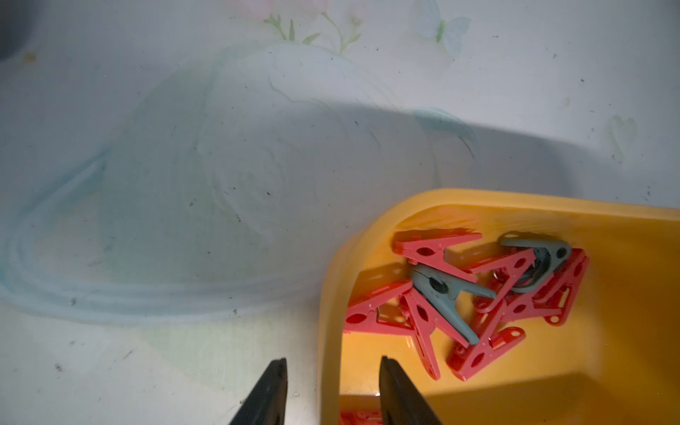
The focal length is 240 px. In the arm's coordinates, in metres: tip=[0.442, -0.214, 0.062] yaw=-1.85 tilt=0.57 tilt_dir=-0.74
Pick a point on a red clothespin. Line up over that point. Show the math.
Red clothespin: at (426, 251)
Spot straight below the gripper: (311, 320)
Offset right in the image ≈ 0.064 m
Offset up in the image ≈ 0.037 m
Image right, in the arm's axes = (cos(yaw), sin(yaw)) = (cos(-1.85), sin(-1.85)) = (-0.276, -0.961)
Image up, in the arm's axes = (-sin(yaw), cos(yaw)) = (0.961, -0.276)
Move = offset right × image right + offset up × image up = 0.064 × (-0.276, -0.961) + 0.037 × (0.961, -0.276) = (0.018, -0.072) m
Target = tip + move = (0.442, -0.214) + (0.018, -0.072) = (0.460, -0.286) m
Distance to move = √(0.018² + (-0.072)²) = 0.074 m
Lined up already (within 0.02 m)? 0.074 ≥ 0.02, so no
